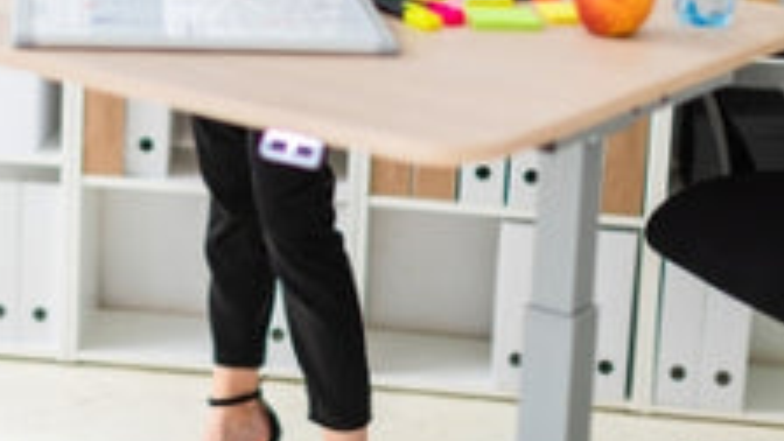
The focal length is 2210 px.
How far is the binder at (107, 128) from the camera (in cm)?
418.8
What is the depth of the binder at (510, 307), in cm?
414.1
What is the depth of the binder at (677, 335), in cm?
408.2
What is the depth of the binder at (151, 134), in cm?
419.1
